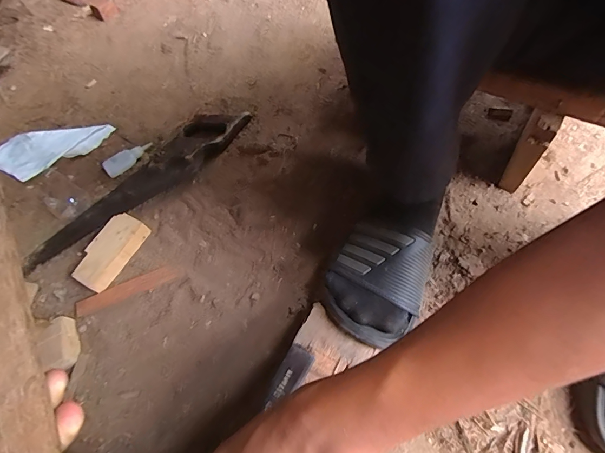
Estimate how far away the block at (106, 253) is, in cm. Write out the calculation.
Edge pixels: (135, 218), (83, 285)
Physical size ≈ 11.6 cm
Apparent size = √((135 − 83)² + (285 − 218)²) = 85 px
Focal length ≈ 360 px
Depth = focal length × physical size ÷ apparent size = 360 × 11.6 ÷ 85 = 49.1 cm
